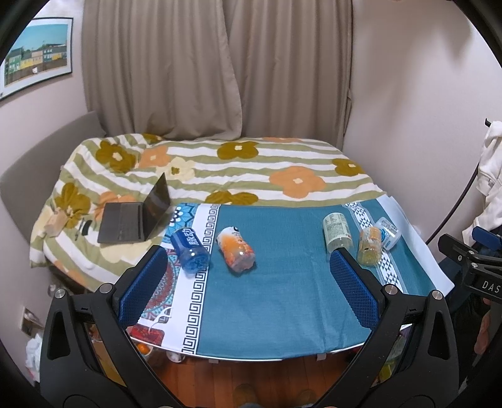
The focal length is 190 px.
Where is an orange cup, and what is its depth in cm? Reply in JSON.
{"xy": [236, 252], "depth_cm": 35.7}
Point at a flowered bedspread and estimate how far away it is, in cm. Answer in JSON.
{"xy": [219, 169], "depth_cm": 106.6}
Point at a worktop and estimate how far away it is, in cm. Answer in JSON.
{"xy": [282, 297], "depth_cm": 33.1}
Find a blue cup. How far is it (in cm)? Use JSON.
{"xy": [189, 249], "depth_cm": 34.9}
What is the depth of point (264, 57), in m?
1.152
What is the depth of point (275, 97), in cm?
137.0
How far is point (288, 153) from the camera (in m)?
1.203
